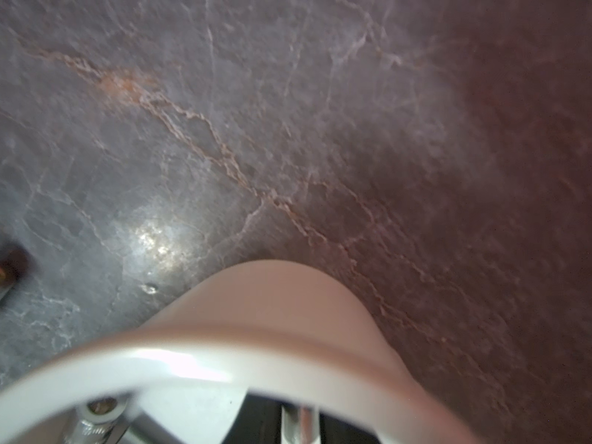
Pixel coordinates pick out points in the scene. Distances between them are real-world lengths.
Kindly provide the distance between pixel (153, 190) and pixel (466, 278).
Answer: about 12.2 centimeters
For this image, is pixel (153, 190) less than 20 centimeters away from the camera? Answer yes or no.
Answer: yes
From the camera's point of view, how much farther is pixel (466, 278) than pixel (273, 394)?
Answer: about 3.2 centimeters
the depth at pixel (408, 199)?
Answer: about 9.1 centimeters
